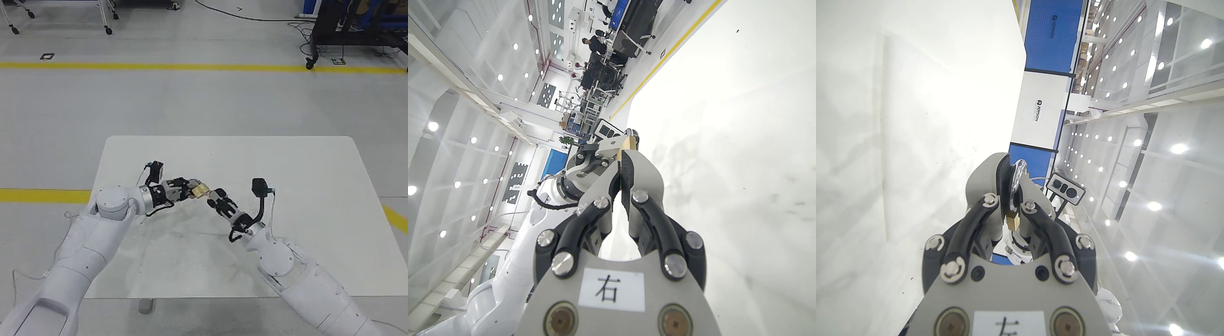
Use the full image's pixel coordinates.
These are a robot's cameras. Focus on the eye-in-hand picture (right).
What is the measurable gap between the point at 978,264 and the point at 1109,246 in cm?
581.1

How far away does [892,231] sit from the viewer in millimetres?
165

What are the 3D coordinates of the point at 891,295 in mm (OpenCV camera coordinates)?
(-160, 167, 182)

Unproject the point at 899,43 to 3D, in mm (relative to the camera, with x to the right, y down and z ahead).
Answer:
(-98, -106, 120)

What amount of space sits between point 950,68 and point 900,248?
23.8cm

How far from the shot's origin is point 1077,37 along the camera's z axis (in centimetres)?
207.1

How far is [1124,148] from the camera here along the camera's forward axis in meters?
4.587

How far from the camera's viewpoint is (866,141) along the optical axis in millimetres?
117

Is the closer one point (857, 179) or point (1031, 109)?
point (857, 179)

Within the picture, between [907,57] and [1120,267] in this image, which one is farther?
[1120,267]

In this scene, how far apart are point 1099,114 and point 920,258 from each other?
6.229m

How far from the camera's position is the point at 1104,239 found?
476.5 cm

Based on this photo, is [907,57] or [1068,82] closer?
[907,57]

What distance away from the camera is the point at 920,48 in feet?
0.464

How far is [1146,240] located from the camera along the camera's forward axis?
3.433 m

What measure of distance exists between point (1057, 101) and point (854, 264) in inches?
107.29

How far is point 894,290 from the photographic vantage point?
0.187m
